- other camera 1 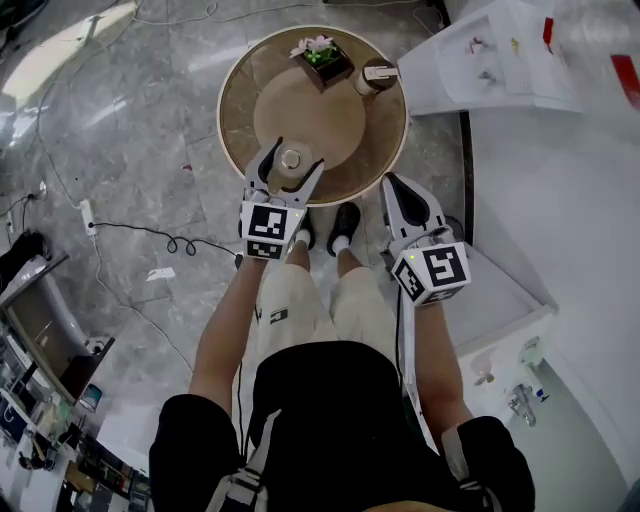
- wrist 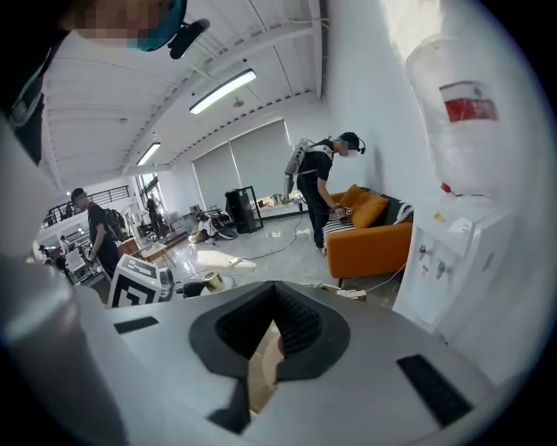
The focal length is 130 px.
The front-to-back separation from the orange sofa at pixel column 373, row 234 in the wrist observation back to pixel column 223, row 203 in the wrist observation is 10.7 feet.
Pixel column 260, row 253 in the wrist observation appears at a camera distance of 6.7 feet.
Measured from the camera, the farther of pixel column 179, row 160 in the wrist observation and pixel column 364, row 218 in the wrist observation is pixel column 179, row 160 in the wrist observation.
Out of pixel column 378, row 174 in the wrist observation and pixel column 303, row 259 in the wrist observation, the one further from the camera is pixel column 303, row 259 in the wrist observation.
